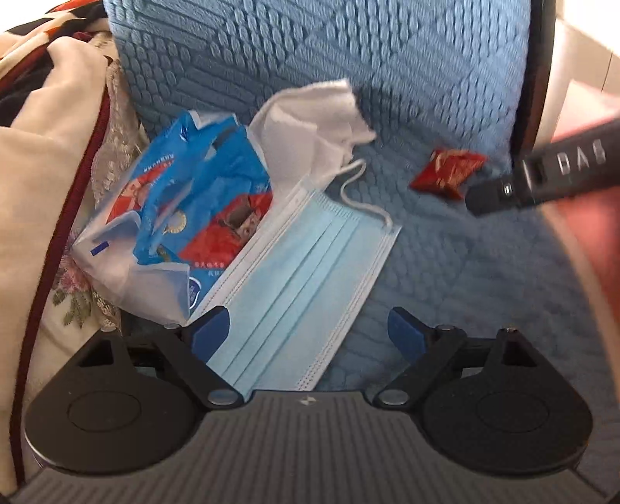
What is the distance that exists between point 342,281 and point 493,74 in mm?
221

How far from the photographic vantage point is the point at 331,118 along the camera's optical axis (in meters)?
0.215

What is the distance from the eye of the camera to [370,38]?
0.586 ft

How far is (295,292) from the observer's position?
18.4 cm

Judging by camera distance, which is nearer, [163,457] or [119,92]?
[163,457]

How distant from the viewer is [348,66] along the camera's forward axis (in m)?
0.198

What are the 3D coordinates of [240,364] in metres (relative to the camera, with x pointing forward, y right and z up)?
(0.156, -0.041, -0.071)

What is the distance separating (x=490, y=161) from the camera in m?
0.240

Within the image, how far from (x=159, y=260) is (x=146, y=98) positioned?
0.453 ft

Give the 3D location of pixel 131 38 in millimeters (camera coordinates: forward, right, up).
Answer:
(147, -136, 156)

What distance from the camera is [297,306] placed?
178 millimetres

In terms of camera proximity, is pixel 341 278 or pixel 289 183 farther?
pixel 289 183

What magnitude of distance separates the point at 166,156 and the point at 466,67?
0.818ft

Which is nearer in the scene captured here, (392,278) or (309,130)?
(392,278)

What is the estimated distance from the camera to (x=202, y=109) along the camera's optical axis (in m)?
0.206

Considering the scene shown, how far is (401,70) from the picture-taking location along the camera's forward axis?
0.197 metres

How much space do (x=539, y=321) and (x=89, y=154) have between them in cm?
32.2

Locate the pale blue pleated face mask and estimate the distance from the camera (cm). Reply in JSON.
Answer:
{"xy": [306, 279], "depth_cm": 18.9}
